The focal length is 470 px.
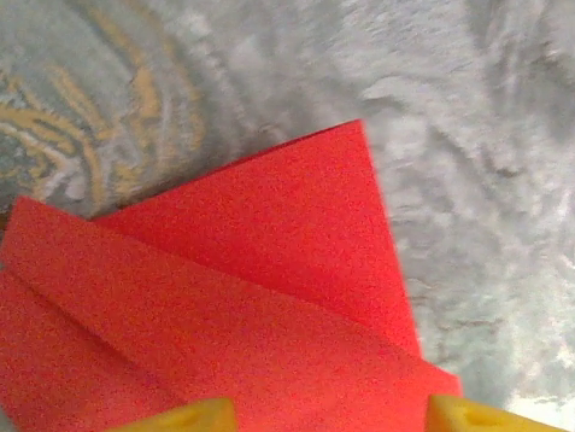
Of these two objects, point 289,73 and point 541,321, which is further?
point 541,321

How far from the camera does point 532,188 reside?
0.238 meters

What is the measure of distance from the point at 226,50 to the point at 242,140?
0.021 meters

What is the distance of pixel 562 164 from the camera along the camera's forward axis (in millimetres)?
262

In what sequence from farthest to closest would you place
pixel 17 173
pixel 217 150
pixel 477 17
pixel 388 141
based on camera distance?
1. pixel 477 17
2. pixel 388 141
3. pixel 217 150
4. pixel 17 173

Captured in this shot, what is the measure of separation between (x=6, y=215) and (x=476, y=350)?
20.8 cm

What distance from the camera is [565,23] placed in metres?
0.235

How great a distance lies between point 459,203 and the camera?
7.48 inches

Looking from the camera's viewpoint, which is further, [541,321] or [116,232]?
[541,321]

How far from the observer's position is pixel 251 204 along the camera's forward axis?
108 mm

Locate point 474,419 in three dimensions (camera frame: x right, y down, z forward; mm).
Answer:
(31, 34, 75)

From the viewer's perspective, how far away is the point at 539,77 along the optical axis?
0.734 feet

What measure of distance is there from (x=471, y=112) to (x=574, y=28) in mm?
113

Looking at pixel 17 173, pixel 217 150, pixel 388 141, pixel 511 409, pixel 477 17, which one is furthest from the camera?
pixel 511 409

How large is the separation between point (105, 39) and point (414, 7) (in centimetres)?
10.1

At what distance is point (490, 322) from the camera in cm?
22.9

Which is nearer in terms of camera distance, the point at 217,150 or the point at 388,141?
the point at 217,150

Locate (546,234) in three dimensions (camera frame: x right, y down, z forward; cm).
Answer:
(15.0, 1.1, 26.2)

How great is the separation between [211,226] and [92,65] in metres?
0.038

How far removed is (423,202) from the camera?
17.3 cm

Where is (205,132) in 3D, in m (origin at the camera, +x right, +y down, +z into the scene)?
(-0.018, -0.019, 0.110)

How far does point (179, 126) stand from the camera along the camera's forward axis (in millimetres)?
105

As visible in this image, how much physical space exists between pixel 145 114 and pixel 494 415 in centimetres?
8.7
